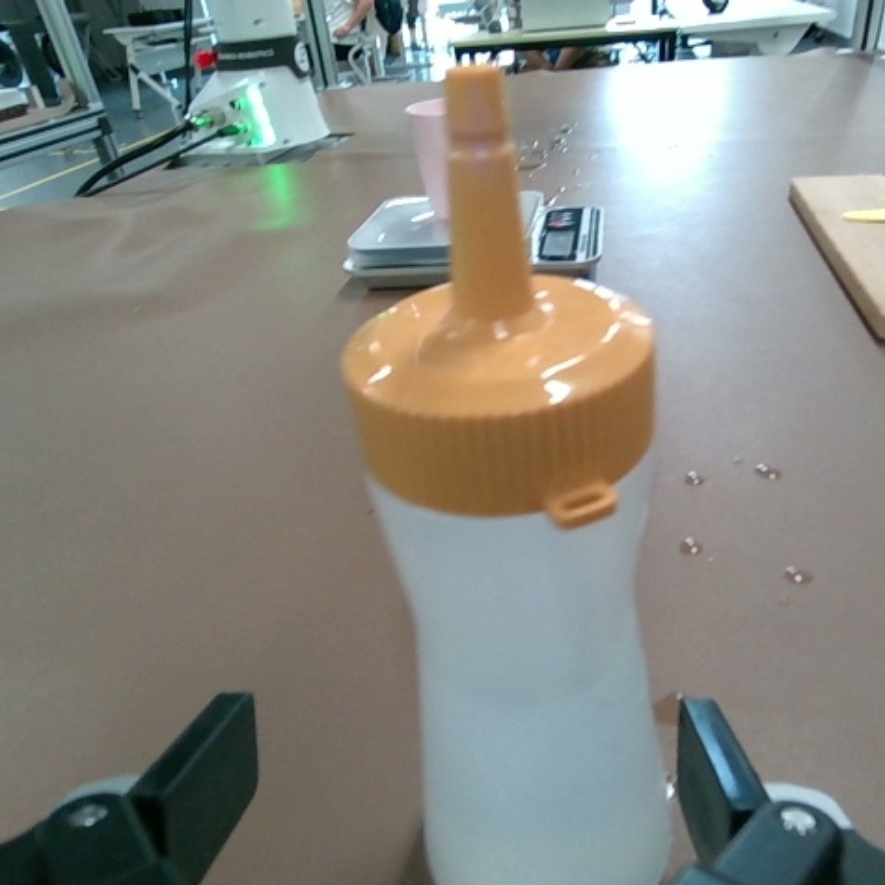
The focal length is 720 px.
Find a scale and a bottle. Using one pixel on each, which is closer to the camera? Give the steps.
Scale: pixel (397, 246), depth ≈ 55.4 cm
Bottle: pixel (502, 386), depth ≈ 10.4 cm
Depths: 10.4 < 55.4
Closer: bottle
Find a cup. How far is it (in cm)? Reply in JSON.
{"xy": [427, 116], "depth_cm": 52.8}
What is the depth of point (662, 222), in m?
0.666
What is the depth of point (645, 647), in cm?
26.2
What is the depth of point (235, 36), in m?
0.993
